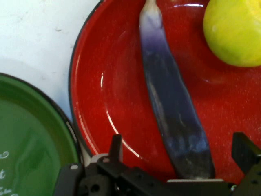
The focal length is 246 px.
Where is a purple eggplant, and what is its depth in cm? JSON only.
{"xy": [175, 118], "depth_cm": 22.3}
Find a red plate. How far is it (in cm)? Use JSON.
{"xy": [106, 114], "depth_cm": 26.1}
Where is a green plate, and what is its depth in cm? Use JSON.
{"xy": [28, 134], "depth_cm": 26.3}
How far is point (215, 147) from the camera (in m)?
0.257
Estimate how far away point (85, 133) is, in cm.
23.2
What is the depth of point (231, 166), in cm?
25.3
